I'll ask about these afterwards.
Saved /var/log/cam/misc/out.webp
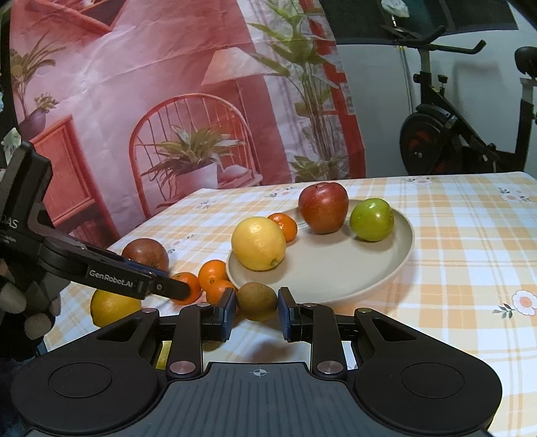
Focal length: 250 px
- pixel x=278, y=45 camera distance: 0.72 metres
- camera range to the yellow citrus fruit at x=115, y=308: 0.22 metres
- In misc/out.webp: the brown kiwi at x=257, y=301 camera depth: 0.13 metres
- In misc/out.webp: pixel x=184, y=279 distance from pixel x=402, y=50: 1.80 metres
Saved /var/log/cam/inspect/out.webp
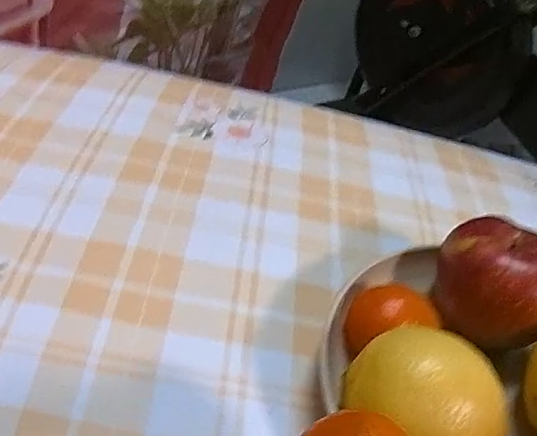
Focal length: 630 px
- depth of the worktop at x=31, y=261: 0.28 metres
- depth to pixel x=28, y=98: 0.40 metres
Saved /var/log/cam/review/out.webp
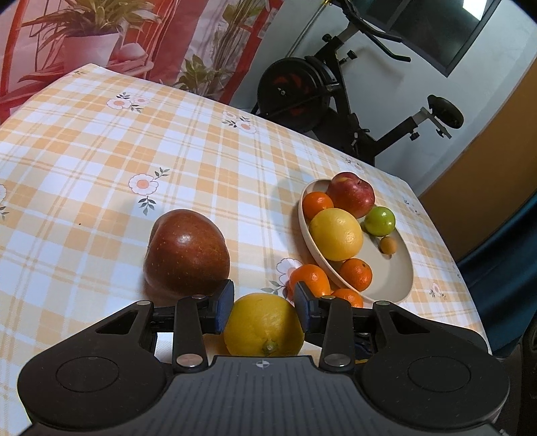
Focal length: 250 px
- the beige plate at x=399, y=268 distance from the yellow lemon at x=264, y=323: 0.27 metres
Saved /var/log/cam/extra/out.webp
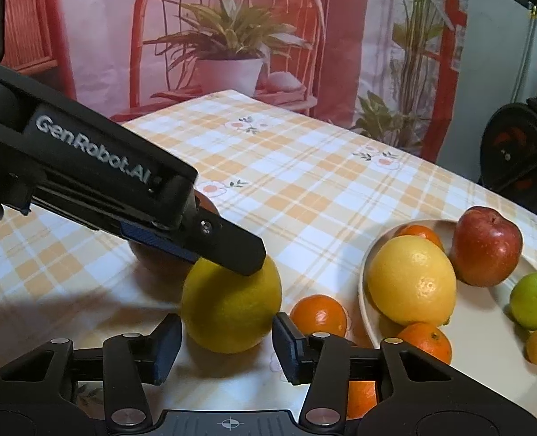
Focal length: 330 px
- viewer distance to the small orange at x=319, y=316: 0.17 metres
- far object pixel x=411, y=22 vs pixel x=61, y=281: pixel x=411, y=22
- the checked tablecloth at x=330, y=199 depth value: 0.32 metres
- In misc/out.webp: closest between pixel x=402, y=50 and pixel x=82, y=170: pixel x=82, y=170
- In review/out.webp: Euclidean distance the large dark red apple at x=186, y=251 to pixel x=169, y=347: 0.07 metres
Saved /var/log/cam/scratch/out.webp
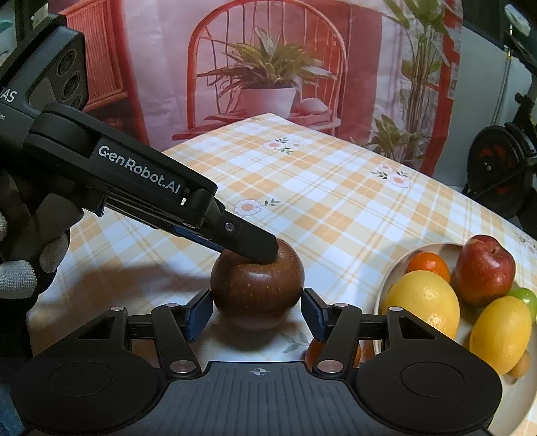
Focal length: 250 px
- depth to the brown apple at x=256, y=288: 0.12 metres
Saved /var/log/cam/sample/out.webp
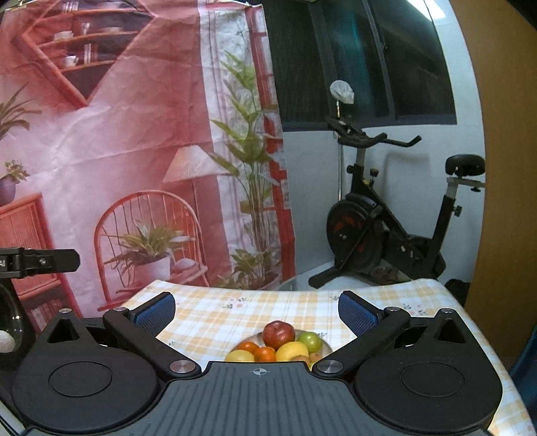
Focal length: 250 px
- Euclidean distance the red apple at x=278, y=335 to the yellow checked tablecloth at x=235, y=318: 0.19 metres
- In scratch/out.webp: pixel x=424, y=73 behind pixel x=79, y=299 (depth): 0.34 metres
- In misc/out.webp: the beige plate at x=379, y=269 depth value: 0.21 metres
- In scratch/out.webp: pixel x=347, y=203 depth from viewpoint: 0.28 metres
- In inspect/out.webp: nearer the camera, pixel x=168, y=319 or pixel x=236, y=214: pixel x=168, y=319
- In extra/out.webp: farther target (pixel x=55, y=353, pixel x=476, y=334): pixel x=476, y=334
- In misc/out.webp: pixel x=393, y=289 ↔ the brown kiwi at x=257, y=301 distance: 0.13 metres
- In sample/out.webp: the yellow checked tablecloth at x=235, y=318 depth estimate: 0.57 metres
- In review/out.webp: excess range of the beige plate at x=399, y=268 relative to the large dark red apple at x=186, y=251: 0.18 metres
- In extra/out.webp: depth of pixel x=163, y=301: 0.21 metres
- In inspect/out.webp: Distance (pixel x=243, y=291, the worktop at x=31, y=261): 0.10 metres
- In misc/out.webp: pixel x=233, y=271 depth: 0.24 metres
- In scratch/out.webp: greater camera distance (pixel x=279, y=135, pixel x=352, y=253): pixel x=279, y=135
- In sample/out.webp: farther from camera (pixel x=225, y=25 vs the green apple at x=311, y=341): pixel x=225, y=25
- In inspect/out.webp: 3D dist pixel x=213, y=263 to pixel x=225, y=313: 0.03 metres
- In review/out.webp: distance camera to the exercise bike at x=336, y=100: 1.17 metres
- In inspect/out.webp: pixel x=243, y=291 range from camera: 0.30 metres
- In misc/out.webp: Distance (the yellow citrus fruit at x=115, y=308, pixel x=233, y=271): 0.13 metres
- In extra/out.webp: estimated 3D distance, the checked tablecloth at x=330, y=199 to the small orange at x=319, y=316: 0.17 metres
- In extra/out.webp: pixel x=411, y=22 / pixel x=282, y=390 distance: 0.88 metres
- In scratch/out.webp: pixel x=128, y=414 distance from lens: 0.04 metres
